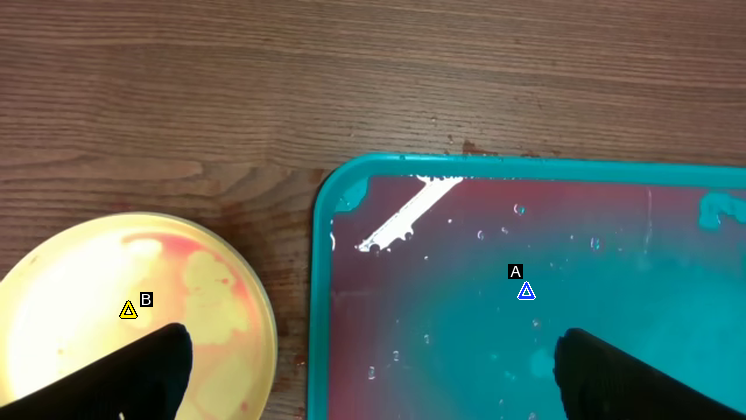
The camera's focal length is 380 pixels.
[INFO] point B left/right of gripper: Left
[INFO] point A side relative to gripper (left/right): Right
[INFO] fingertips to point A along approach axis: 17 centimeters
